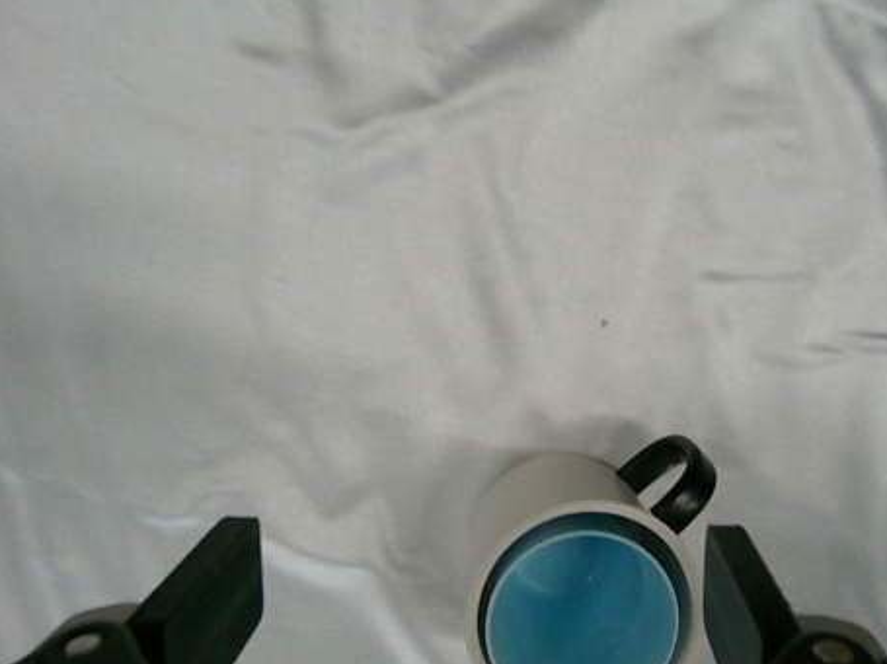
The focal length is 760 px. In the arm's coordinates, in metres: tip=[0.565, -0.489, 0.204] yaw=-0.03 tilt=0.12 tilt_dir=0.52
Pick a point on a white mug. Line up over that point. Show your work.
White mug: at (560, 501)
Going straight down, the gripper lands at: (469, 390)
Error right in the picture ≈ 0.034 m
Error up in the picture ≈ -0.032 m
Picture right, in the arm's axes = (cos(yaw), sin(yaw)) = (cos(-0.03), sin(-0.03)) = (1.000, -0.030)
Picture up, in the arm's axes = (-sin(yaw), cos(yaw)) = (0.030, 1.000)
Move = error right × picture right + error up × picture up = 0.034 × (1.000, -0.030) + (-0.032) × (0.030, 1.000) = (0.033, -0.033) m
Target = tip + move = (0.565, -0.489) + (0.033, -0.033) = (0.598, -0.522) m
Length of the move = √(0.033² + (-0.033)²) = 0.047 m
Lined up before moving (within 0.02 m)? 0.047 ≥ 0.02, so no
